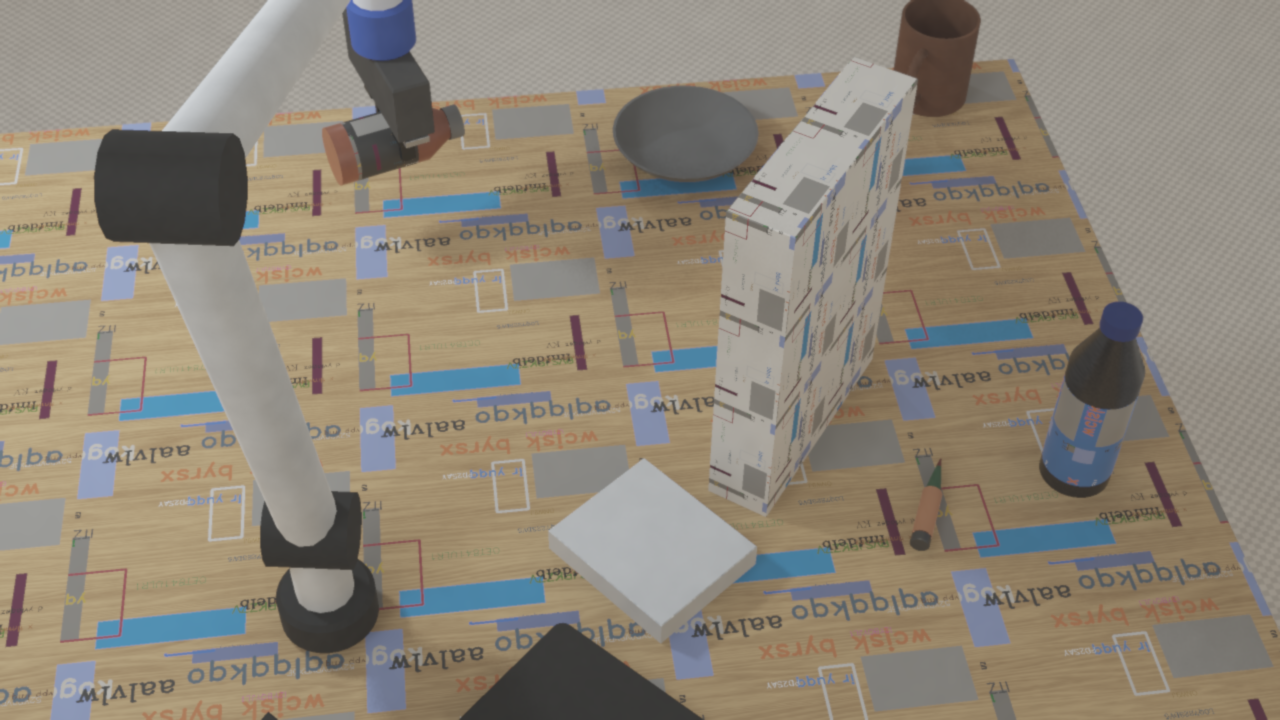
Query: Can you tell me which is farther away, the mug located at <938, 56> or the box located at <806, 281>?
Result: mug
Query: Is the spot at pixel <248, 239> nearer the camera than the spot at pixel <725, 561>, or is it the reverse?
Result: spot at pixel <725, 561>
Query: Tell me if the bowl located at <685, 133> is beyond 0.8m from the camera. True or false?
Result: True.
